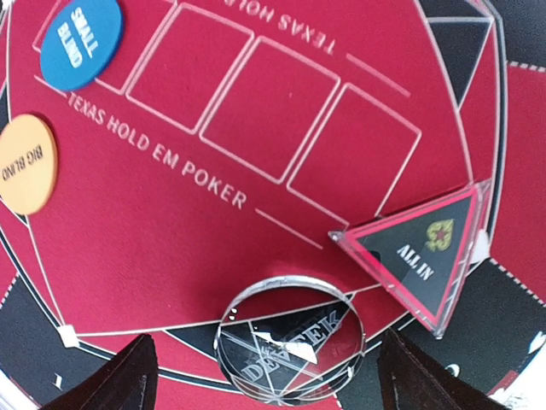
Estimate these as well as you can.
sideways and vertical correction to aim the gripper at the triangular marker near [415, 251]?
A) 2 in to the left, 1 in up
B) 2 in to the right, 1 in down
C) 2 in to the left, 1 in down
D) 2 in to the right, 1 in up
Answer:
D) 2 in to the right, 1 in up
Where along the depth axis is the blue disc near [82, 38], counting from the camera?
A) 36 in
B) 17 in
C) 4 in
D) 8 in
Answer:
C) 4 in
Can you confirm the jaws are lined up with the blue disc near [82, 38] to within 2 in?
A) Yes
B) No
Answer:
B) No
How far should you strafe to line up with the orange disc near [27, 141]?
A) 5 in to the right
B) 5 in to the left
Answer:
B) 5 in to the left
How far ahead, along the approach direction, is the orange disc near [27, 141] from the gripper fingers? A rough figure will do.
Answer:
2 in
Say the depth of the triangular marker near [415, 251]. A rough figure will do.
Answer:
4 in
